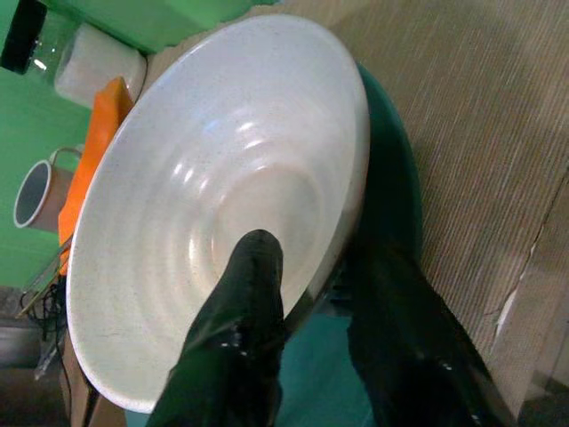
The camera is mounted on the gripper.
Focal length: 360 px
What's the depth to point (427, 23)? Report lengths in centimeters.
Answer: Close to 16.6 cm.
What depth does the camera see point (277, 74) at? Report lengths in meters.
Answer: Approximately 0.152 m.
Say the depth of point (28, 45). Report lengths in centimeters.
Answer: It's 42.0 cm away.
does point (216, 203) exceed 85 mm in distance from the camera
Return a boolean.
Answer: true
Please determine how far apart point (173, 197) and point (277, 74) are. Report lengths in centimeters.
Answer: Around 8.4 cm, point to point.
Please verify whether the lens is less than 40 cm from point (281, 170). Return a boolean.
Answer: true
